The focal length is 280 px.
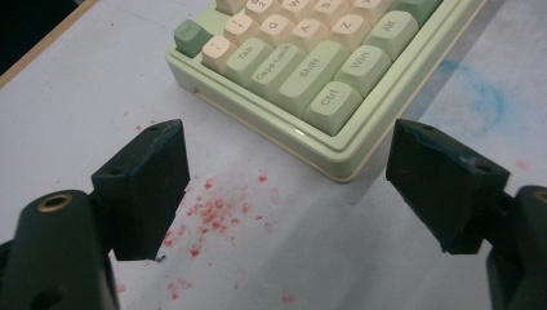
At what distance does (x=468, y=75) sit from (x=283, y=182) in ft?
0.346

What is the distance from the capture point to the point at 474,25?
14.8cm

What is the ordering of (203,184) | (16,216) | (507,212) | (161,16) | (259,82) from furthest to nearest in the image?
(161,16), (16,216), (203,184), (259,82), (507,212)

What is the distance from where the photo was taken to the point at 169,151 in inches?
3.58

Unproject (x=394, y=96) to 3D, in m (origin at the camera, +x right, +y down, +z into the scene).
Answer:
(0.053, -0.026, 0.122)

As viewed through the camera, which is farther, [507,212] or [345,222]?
[345,222]

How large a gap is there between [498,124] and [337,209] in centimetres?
8.0

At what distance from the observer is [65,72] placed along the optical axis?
0.278m

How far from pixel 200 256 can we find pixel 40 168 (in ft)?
0.556

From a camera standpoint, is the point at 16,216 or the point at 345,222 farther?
the point at 16,216

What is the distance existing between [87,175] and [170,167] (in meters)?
0.142

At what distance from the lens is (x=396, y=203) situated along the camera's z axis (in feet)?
0.395

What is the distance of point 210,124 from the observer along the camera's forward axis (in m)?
0.179

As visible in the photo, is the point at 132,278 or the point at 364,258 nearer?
the point at 364,258

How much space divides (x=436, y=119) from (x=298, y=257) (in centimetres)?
9.1

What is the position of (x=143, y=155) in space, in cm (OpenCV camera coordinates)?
(-3.6, 0.0, 7.8)

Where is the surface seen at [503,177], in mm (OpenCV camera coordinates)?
(56, 6, 68)

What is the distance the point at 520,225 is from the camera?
0.062m

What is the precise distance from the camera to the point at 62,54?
300 millimetres

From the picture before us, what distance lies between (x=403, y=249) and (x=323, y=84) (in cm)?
7.9

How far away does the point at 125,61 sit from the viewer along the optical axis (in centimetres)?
25.0

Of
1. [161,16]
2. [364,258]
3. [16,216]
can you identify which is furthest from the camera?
[161,16]

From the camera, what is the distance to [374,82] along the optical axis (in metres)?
0.126
